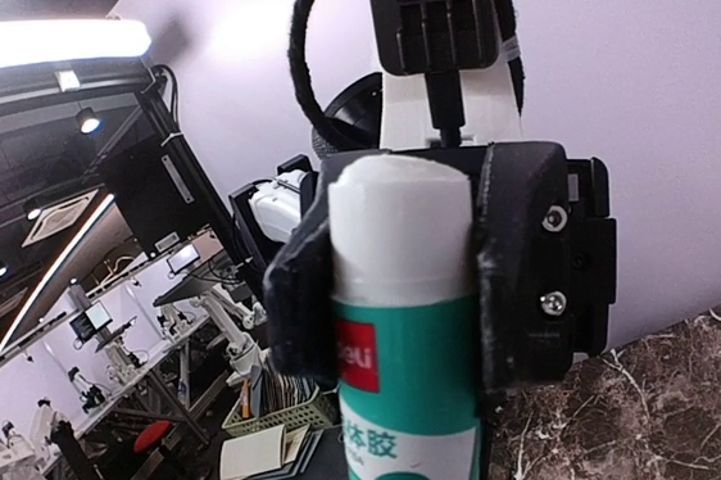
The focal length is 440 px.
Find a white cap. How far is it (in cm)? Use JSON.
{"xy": [400, 209], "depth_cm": 5.6}
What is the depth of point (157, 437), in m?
2.596
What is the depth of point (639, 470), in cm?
38.8
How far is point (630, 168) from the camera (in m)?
0.521
